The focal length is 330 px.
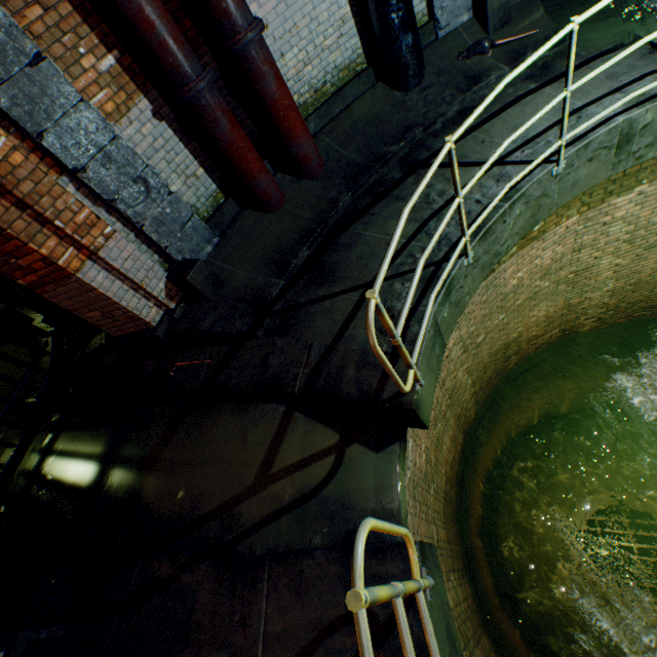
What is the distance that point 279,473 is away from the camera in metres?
3.18

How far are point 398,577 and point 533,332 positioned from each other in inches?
237

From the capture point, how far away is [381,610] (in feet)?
7.03

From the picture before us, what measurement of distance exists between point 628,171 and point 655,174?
1.28 feet

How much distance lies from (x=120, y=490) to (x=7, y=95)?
4.16m

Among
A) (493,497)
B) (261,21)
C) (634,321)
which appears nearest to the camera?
(261,21)

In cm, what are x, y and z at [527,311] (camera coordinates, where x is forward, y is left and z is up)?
(605, -366, 31)

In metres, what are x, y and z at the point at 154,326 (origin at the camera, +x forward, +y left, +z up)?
(4.47, 2.37, 0.02)

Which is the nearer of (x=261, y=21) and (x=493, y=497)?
(x=261, y=21)

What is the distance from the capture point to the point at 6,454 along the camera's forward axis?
17.0ft

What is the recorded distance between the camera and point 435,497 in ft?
16.2

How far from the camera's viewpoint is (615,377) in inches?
355

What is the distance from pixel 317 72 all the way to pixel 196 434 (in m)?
5.45

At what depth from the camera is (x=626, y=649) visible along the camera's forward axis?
8453 mm

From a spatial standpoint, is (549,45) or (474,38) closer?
(549,45)

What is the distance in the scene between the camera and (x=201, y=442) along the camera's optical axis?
149 inches

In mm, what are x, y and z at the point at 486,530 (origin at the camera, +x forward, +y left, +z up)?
(10352, -4966, -6357)

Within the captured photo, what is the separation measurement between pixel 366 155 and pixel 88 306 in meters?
4.37

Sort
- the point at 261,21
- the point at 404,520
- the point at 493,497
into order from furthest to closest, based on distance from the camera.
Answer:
the point at 493,497
the point at 261,21
the point at 404,520

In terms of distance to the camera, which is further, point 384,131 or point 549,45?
point 384,131

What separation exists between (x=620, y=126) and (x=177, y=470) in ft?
19.9

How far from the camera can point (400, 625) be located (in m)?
1.50

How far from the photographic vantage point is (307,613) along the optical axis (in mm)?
2320
